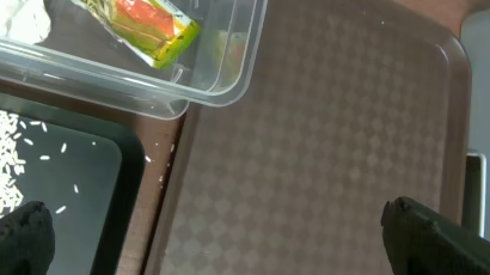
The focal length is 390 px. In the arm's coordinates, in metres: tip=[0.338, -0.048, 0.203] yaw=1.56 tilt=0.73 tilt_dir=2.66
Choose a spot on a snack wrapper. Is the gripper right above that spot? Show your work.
Snack wrapper: pixel (136, 14)
Spot straight below the gripper: (106, 175)
Error right in the image ≈ 0.014 m
Error up in the image ≈ 0.121 m
Image right, in the arm's axes = (cos(yaw), sin(yaw)) = (cos(1.56), sin(1.56)) = (0.011, 1.000)
Image up, in the arm's axes = (-sin(yaw), cos(yaw)) = (-1.000, 0.011)
Move = error right · image right + error up · image up = 0.014 · (0.011, 1.000) + 0.121 · (-1.000, 0.011) = (-0.121, 0.015) m
Goal = tip + move = (0.338, -0.048) + (-0.121, 0.015) = (0.217, -0.033) m
Distance to move = √((-0.121)² + 0.015²) = 0.122 m
Lined up (within 0.02 m)? 0.122 ≥ 0.02, so no
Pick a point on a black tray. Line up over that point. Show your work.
Black tray: pixel (102, 166)
Spot straight below the gripper: (106, 175)
Error right in the image ≈ -0.004 m
Error up in the image ≈ 0.007 m
Image right, in the arm's axes = (cos(yaw), sin(yaw)) = (cos(1.56), sin(1.56)) = (0.011, 1.000)
Image up, in the arm's axes = (-sin(yaw), cos(yaw)) = (-1.000, 0.011)
Move = error right · image right + error up · image up = -0.004 · (0.011, 1.000) + 0.007 · (-1.000, 0.011) = (-0.007, -0.004) m
Goal = tip + move = (0.338, -0.048) + (-0.007, -0.004) = (0.331, -0.052) m
Distance to move = √((-0.007)² + (-0.004)²) = 0.008 m
Already lined up (within 0.02 m)? 0.008 < 0.02, so yes
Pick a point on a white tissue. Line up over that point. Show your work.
White tissue: pixel (6, 12)
Spot straight below the gripper: (106, 175)
Error right in the image ≈ -0.072 m
Error up in the image ≈ 0.104 m
Image right, in the arm's axes = (cos(yaw), sin(yaw)) = (cos(1.56), sin(1.56)) = (0.011, 1.000)
Image up, in the arm's axes = (-sin(yaw), cos(yaw)) = (-1.000, 0.011)
Move = error right · image right + error up · image up = -0.072 · (0.011, 1.000) + 0.104 · (-1.000, 0.011) = (-0.105, -0.071) m
Goal = tip + move = (0.338, -0.048) + (-0.105, -0.071) = (0.233, -0.119) m
Distance to move = √((-0.105)² + (-0.071)²) = 0.127 m
Already lined up (within 0.02 m)? 0.127 ≥ 0.02, so no
